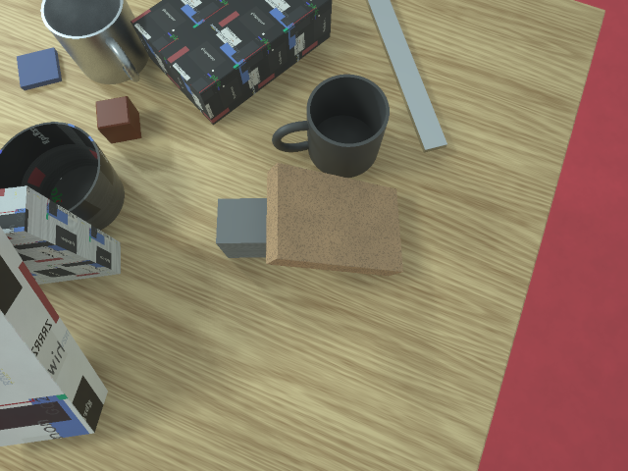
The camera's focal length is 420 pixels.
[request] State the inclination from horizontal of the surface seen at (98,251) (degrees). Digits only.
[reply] 90
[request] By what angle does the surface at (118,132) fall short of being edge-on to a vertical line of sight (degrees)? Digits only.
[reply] 0
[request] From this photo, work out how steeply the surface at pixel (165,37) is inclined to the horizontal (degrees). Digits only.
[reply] 0
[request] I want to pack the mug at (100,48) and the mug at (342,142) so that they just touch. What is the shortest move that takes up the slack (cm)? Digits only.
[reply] 17.7
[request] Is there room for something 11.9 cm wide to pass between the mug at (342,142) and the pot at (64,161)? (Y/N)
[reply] Y.
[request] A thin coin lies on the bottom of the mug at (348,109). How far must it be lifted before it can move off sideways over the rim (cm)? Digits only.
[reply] 7.2
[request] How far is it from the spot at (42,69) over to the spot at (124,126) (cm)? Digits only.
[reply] 15.6
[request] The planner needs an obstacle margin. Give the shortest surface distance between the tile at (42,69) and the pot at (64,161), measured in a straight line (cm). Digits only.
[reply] 12.1
